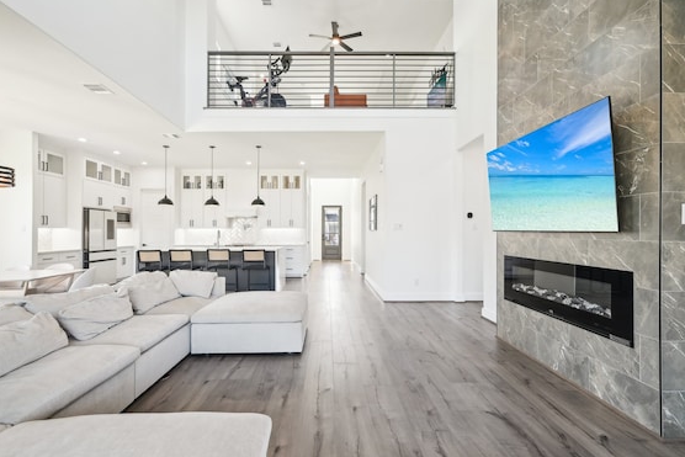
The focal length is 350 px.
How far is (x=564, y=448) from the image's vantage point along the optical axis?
1.94m

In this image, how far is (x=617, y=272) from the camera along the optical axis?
236 centimetres

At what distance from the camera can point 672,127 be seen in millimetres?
2076

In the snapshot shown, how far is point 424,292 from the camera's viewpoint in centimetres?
576

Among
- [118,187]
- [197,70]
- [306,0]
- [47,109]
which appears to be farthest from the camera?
[118,187]

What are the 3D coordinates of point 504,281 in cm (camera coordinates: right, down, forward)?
(168, 55, 371)

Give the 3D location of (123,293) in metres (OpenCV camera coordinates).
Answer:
(-1.92, 0.57, 2.99)

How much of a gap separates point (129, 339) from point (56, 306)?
2.05 feet

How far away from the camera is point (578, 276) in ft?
9.01

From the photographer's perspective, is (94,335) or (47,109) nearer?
(94,335)

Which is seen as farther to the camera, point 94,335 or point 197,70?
point 197,70

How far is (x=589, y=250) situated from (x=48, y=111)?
21.1 feet

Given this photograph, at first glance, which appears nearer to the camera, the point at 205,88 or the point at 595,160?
the point at 595,160

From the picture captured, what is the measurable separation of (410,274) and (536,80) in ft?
11.0

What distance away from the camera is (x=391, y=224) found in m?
5.76

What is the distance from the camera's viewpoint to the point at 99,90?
3.97m

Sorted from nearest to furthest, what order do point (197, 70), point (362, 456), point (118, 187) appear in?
point (362, 456)
point (197, 70)
point (118, 187)

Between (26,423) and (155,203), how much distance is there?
27.6 ft

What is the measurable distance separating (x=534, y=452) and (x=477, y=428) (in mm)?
304

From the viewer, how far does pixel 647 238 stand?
2154 mm

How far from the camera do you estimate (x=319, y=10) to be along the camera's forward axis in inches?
272

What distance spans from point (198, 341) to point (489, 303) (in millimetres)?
3520

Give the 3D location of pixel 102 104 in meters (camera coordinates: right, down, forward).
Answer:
(-3.10, -1.60, 4.38)
